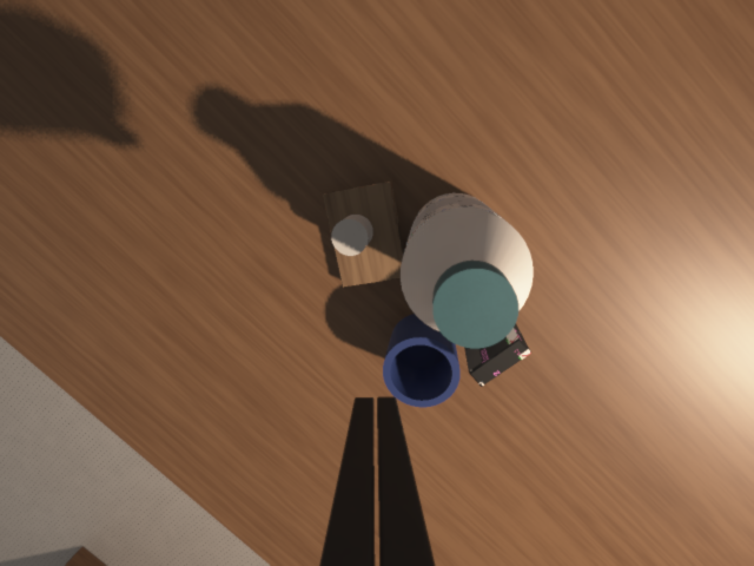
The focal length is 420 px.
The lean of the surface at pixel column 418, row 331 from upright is 0°.
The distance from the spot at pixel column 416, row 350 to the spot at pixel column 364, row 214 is 11 cm.
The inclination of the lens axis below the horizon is 72°.
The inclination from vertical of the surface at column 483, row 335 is 90°.
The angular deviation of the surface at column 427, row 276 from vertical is 29°.
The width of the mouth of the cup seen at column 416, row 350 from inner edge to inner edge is 4 cm.
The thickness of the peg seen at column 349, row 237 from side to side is 2 cm.
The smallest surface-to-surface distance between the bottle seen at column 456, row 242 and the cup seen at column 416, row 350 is 3 cm.
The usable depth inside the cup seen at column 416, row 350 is 4 cm.
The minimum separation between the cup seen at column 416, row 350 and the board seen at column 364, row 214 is 3 cm.
